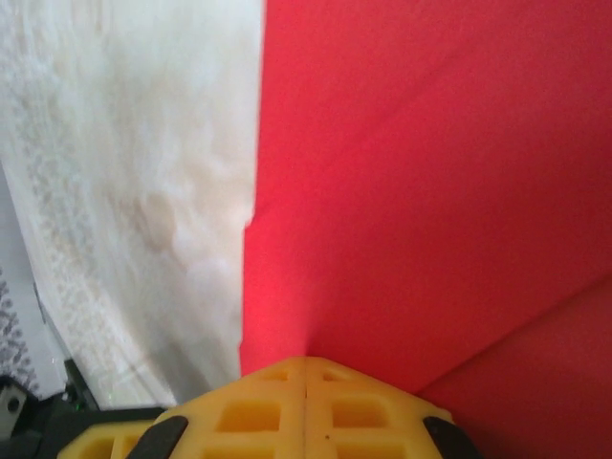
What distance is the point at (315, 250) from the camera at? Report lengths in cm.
About 8 cm.
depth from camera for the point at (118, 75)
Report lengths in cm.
About 14 cm.
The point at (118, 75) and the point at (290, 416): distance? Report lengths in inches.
About 5 in.
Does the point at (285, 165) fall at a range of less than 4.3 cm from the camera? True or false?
False.
